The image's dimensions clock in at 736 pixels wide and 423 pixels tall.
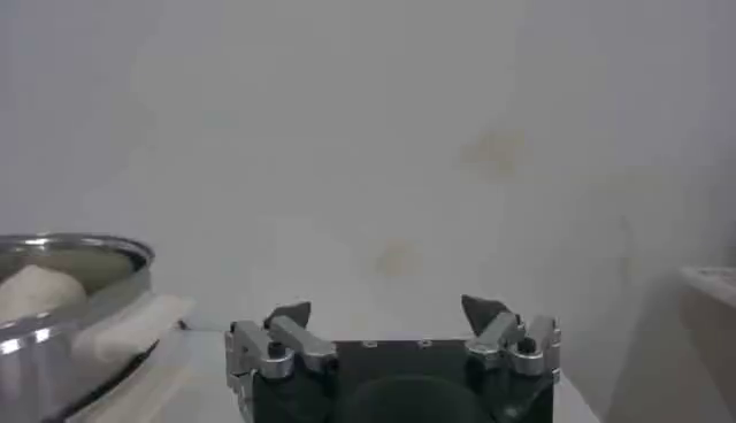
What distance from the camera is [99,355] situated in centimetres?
24.7

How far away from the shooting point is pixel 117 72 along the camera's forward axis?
0.572m

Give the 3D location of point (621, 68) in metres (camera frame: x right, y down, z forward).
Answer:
(0.354, -0.210, 0.523)

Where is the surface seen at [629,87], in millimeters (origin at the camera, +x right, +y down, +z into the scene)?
(369, -184, 528)

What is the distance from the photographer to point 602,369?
61.9cm

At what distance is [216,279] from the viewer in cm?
63.1

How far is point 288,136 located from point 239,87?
10.1 cm

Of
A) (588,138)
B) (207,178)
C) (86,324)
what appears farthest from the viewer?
(207,178)

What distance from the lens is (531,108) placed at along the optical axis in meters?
0.541

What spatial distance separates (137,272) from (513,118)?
1.652ft

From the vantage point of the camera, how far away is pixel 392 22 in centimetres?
52.8

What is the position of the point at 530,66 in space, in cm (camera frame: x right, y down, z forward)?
(22.7, -21.4, 52.9)

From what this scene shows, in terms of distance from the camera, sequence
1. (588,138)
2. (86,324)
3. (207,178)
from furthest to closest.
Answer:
1. (207,178)
2. (588,138)
3. (86,324)

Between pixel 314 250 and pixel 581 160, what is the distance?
43.0 centimetres

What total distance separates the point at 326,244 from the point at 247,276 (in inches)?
5.75

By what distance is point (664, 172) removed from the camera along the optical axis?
551 millimetres

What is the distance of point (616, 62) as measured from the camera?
0.522 m

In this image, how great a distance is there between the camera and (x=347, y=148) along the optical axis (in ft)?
1.871

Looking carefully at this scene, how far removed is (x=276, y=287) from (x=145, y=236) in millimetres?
238

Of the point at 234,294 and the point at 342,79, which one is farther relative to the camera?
the point at 234,294

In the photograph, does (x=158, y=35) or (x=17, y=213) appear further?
(x=17, y=213)

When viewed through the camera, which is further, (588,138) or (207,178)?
(207,178)

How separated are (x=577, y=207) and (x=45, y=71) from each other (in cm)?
85.4
